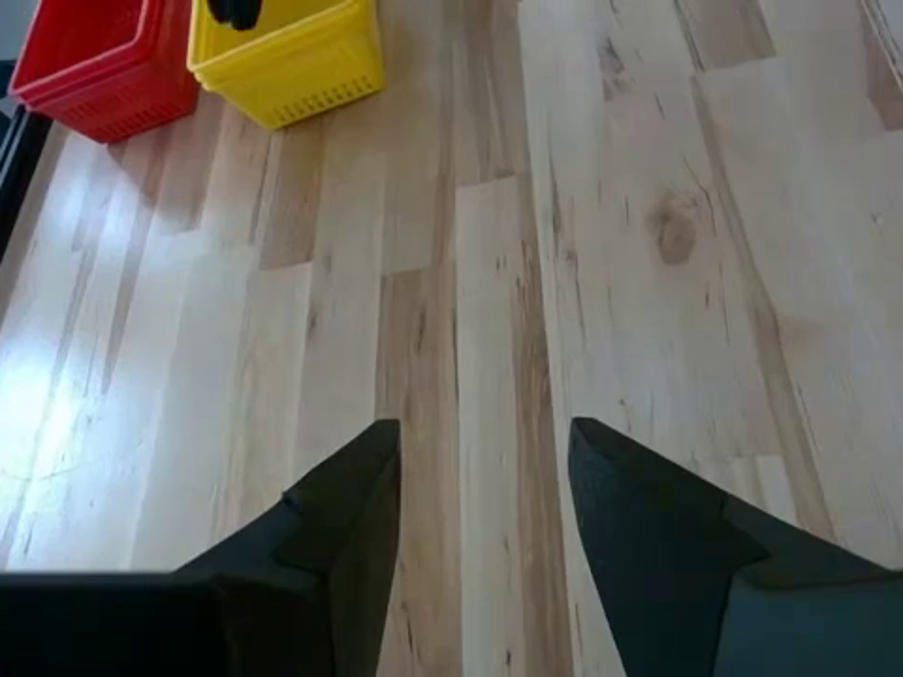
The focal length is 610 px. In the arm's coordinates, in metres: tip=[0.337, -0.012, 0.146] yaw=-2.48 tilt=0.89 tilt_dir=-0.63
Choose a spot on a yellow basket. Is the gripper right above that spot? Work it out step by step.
Yellow basket: pixel (292, 66)
Spot straight below the gripper: (596, 571)
Offset right in the image ≈ -0.142 m
Offset up in the image ≈ 0.296 m
Image right, in the arm's axes = (cos(yaw), sin(yaw)) = (cos(-2.48), sin(-2.48)) = (-0.789, -0.614)
Image up, in the arm's axes = (-sin(yaw), cos(yaw)) = (0.614, -0.789)
Move = offset right × image right + offset up × image up = -0.142 × (-0.789, -0.614) + 0.296 × (0.614, -0.789) = (0.294, -0.146) m
Goal = tip + move = (0.337, -0.012) + (0.294, -0.146) = (0.631, -0.158) m
Length of the move = √(0.294² + (-0.146)²) = 0.328 m
Lined up (within 0.02 m)? 0.328 ≥ 0.02, so no
